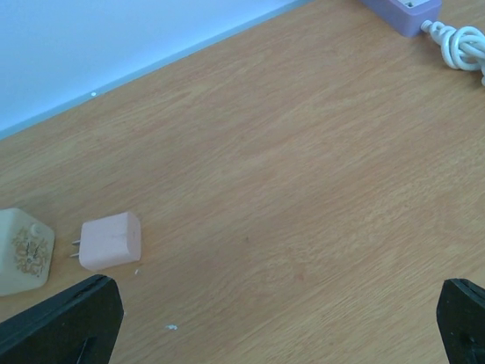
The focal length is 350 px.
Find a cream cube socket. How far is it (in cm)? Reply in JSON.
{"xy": [111, 239], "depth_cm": 28.8}
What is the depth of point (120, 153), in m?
0.375
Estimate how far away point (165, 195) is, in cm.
33.9
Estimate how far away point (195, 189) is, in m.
0.339
